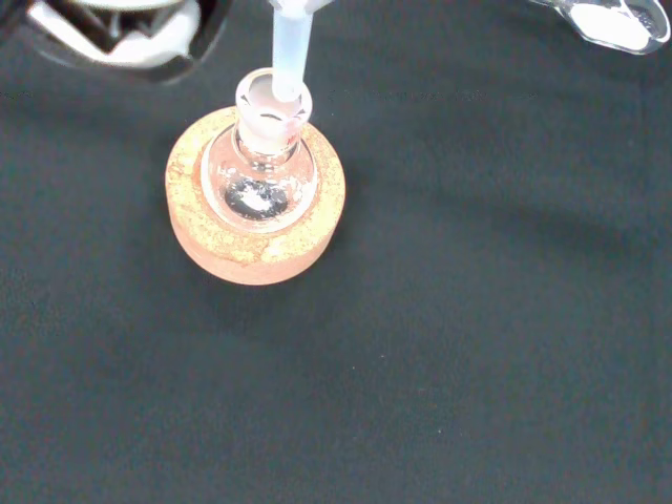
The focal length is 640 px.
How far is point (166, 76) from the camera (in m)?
0.32
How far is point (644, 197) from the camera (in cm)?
35.5
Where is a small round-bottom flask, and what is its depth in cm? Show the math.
Position in the image: (257, 165)
Edge pixels: (222, 132), (316, 179)
Size in the image = sqrt((316 - 222)^2 + (179 - 132)^2) = 105 px
Real size: about 4.5 cm
Distance from the camera = focal length * real size / size in the image = 640 * 4.5 / 105 = 27.4 cm
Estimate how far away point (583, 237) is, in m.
0.34
